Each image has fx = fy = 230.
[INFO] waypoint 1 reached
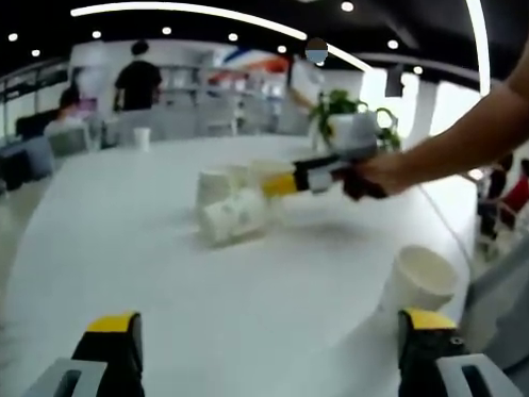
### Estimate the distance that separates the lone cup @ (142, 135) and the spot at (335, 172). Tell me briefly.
Around 79.6 cm, point to point.

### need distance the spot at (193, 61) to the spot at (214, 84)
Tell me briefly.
I'd say 76.0 cm.

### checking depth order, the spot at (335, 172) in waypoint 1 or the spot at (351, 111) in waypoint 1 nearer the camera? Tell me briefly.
the spot at (335, 172) in waypoint 1

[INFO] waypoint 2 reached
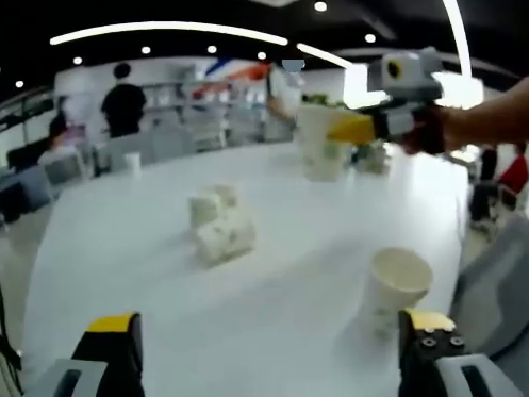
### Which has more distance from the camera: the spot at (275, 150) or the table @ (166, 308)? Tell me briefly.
the spot at (275, 150)

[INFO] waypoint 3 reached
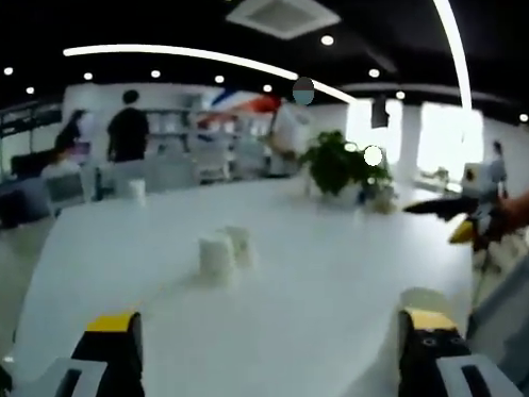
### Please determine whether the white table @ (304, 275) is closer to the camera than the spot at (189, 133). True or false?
true

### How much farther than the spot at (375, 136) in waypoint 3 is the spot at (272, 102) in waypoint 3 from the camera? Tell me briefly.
Close to 120.5 cm.

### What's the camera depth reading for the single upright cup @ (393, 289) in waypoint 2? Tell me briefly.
Roughly 16.7 cm.

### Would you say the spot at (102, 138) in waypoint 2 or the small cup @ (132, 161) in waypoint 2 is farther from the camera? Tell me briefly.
My answer is the spot at (102, 138) in waypoint 2.

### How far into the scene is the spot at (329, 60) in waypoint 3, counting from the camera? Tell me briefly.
The spot at (329, 60) in waypoint 3 sits about 369.9 cm away.

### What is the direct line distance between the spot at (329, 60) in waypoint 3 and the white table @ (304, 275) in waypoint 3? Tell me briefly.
It's about 451.0 cm.

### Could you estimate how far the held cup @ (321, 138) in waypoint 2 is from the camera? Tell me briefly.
23.1 cm from the camera.

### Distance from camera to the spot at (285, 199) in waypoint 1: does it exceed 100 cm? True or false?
false

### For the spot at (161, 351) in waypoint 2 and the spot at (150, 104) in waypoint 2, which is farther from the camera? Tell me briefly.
Probably the spot at (150, 104) in waypoint 2.

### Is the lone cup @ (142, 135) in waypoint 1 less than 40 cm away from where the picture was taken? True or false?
false

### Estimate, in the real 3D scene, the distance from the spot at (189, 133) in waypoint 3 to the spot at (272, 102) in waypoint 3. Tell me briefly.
263.2 cm or so.

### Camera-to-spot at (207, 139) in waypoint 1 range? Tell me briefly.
Approximately 108.9 cm.

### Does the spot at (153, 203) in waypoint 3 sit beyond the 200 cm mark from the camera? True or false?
false

